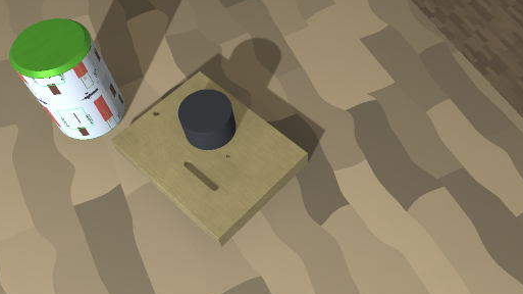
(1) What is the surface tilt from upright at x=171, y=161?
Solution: Approx. 90 deg.
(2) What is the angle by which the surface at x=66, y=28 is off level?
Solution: Approx. 0 deg.
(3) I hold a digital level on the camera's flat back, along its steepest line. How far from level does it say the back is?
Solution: Approx. 33 deg.
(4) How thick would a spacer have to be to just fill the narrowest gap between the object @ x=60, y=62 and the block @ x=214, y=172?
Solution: Approx. 2cm.
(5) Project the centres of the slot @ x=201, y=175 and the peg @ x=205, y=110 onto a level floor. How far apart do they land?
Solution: Approx. 6cm.
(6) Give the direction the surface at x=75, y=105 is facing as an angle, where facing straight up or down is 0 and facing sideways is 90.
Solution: Approx. 90 deg.
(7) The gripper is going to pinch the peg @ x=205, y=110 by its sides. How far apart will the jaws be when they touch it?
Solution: Approx. 5cm.
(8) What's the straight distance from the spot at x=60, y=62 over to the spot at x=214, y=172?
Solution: Approx. 17cm.
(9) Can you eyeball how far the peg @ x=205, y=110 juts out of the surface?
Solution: Approx. 3cm.
